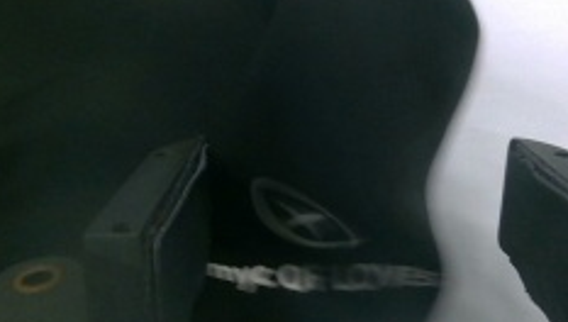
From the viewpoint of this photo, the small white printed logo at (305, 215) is 0.126 m away.
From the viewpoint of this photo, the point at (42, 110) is 0.158 m away.
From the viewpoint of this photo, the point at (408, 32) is 0.143 m away.
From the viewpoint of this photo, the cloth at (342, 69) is 0.138 m away.
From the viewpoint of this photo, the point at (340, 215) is 0.125 m away.
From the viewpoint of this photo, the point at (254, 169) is 0.133 m away.
